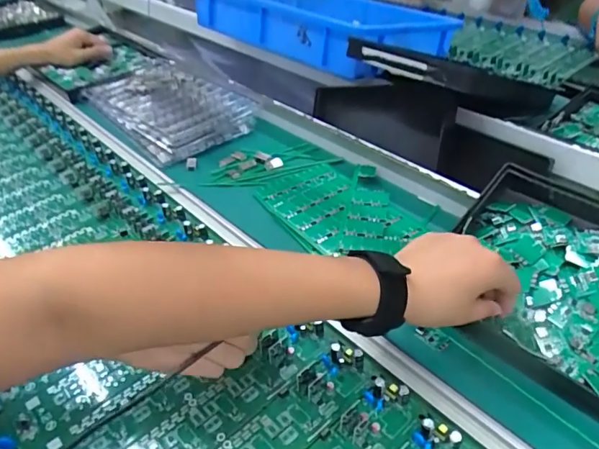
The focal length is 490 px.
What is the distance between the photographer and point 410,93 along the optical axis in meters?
0.655

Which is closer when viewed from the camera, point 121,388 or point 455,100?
point 121,388

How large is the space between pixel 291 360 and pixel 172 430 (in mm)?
111

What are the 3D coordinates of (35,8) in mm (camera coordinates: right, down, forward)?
(-733, -599, 1351)

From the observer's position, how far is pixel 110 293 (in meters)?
0.267

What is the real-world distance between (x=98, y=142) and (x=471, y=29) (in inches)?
32.98

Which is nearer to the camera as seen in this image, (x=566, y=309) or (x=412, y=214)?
(x=566, y=309)

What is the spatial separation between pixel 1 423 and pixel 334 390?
0.887 feet

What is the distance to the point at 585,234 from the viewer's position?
1.433 ft

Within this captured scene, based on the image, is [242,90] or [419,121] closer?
[419,121]

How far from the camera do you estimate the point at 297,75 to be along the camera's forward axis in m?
0.914

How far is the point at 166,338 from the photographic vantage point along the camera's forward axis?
291 millimetres

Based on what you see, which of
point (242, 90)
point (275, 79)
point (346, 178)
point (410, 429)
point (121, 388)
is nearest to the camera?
point (410, 429)

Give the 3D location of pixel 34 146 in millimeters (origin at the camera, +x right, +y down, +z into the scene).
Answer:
(-401, -118, 735)

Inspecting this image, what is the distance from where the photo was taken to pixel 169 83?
32.19 inches

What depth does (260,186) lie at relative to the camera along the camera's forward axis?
619 mm

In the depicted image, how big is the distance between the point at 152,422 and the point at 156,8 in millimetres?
1154

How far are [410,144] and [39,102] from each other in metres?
0.651

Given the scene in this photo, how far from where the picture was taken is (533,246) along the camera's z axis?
442 mm

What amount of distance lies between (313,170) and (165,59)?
17.87 inches

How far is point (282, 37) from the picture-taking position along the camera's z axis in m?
0.783

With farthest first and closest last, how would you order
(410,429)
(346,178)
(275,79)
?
(275,79)
(346,178)
(410,429)

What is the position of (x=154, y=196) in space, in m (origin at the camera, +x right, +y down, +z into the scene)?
(-0.183, -0.035, 0.614)
